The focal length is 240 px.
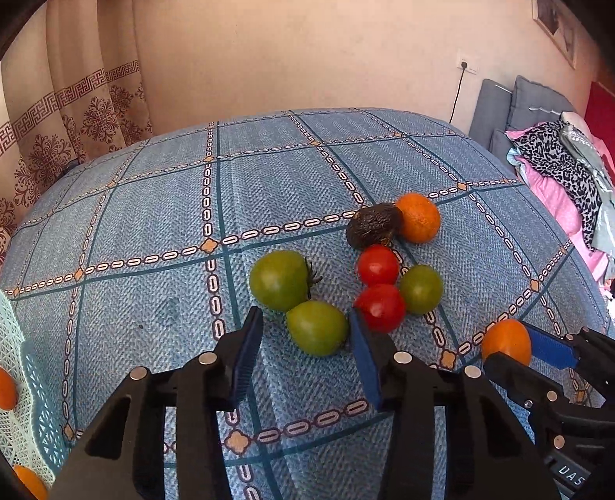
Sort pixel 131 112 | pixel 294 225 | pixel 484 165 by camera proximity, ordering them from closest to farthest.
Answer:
pixel 294 225
pixel 484 165
pixel 131 112

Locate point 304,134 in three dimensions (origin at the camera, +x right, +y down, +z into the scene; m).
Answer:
(-0.003, -0.151, 0.289)

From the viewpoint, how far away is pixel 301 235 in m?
0.173

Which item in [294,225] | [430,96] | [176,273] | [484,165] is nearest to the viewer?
[176,273]

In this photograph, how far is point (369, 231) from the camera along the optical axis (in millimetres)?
141

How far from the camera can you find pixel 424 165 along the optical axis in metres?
0.240

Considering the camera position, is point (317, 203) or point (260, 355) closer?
point (260, 355)

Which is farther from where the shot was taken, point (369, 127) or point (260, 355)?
point (369, 127)

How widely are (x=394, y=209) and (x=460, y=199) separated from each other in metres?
0.120

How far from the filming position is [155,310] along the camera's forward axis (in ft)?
0.417

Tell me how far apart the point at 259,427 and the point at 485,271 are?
0.188 m

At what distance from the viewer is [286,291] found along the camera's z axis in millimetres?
117

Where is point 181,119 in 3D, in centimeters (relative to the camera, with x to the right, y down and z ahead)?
(-50.8, -53.4, 77.3)

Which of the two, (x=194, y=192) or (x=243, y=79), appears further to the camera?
(x=243, y=79)

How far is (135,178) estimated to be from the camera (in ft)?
0.704

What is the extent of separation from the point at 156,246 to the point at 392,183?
0.217 m

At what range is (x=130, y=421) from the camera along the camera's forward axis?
40mm

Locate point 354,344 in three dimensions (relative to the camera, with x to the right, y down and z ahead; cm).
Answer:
(2.1, 4.3, 10.1)

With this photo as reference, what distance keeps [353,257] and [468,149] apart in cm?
29.3

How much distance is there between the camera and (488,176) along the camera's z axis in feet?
0.792

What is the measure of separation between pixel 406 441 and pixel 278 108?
1041 mm

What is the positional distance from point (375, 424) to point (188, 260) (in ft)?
0.505

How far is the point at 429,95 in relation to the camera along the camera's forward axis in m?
0.908
